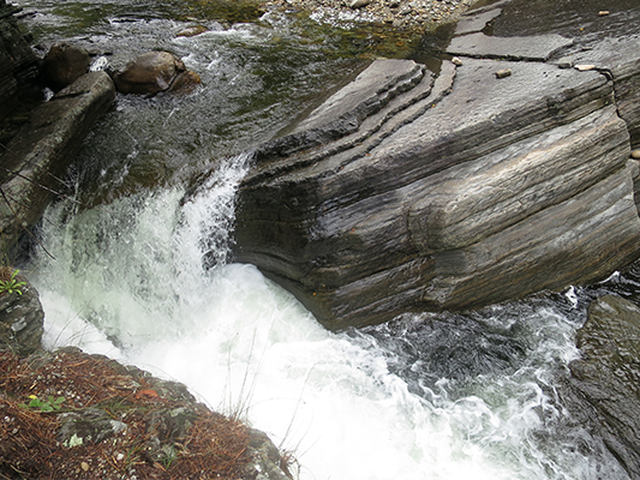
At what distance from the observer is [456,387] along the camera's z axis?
13.9 ft

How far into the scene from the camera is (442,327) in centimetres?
478

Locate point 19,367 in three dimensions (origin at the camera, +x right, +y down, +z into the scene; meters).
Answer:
(-2.20, 0.94, 3.04)

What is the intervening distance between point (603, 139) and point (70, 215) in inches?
244

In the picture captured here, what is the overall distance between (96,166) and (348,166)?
11.3 ft

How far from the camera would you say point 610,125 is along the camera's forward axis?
481cm

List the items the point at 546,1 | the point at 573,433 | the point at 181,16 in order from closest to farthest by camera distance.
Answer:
the point at 573,433, the point at 546,1, the point at 181,16

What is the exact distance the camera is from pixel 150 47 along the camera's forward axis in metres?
8.01

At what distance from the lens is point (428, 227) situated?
440 cm

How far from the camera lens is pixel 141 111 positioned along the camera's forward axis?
6.40m

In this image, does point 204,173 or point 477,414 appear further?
point 204,173

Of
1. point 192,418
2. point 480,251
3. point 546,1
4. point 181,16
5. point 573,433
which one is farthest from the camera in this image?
point 181,16

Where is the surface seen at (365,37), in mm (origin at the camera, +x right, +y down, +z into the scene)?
(890, -3976, 8404)

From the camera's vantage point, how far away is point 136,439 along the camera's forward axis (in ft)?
8.64

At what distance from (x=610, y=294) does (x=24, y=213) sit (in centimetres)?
673

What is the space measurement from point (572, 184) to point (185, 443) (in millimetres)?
4557

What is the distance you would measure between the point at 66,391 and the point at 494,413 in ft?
11.8

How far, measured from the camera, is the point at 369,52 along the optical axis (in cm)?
786

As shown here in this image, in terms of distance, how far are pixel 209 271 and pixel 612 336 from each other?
444 cm

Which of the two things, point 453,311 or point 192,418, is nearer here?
point 192,418

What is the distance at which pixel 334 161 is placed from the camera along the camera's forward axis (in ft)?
14.5

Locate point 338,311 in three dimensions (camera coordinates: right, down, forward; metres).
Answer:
(0.20, 0.79, 4.72)

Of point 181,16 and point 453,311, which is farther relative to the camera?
point 181,16
